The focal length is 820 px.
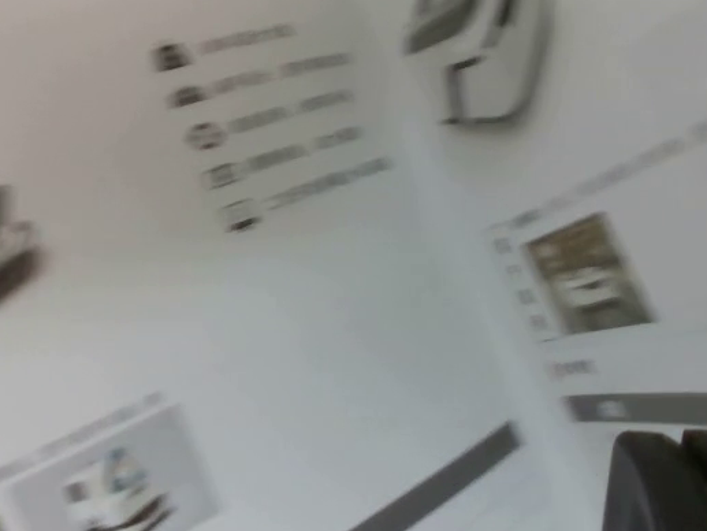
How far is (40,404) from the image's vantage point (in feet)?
0.576

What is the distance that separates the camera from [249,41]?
222mm

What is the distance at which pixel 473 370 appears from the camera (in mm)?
229

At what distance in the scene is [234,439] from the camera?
0.191 metres

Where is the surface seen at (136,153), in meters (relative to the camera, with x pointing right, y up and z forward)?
(-0.052, 0.027, 0.198)

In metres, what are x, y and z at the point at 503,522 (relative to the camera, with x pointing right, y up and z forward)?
(0.040, -0.068, 0.218)

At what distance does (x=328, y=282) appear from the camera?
21.3 cm

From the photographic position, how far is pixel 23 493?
0.170 metres

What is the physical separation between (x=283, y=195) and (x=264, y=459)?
67 mm

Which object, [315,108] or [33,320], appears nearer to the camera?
[33,320]

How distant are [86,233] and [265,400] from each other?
5.7cm

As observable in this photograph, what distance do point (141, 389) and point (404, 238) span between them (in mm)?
84

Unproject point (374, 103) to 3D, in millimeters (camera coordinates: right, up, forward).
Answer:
(6, 47, 241)

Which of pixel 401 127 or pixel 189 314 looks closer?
pixel 189 314

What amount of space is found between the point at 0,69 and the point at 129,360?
0.073 meters

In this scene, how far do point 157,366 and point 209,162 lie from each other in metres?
0.053

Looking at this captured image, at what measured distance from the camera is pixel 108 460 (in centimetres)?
17.8

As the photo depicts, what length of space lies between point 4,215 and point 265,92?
7.4cm

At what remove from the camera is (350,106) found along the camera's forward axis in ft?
0.769

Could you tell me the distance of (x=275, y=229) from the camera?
20.9 cm
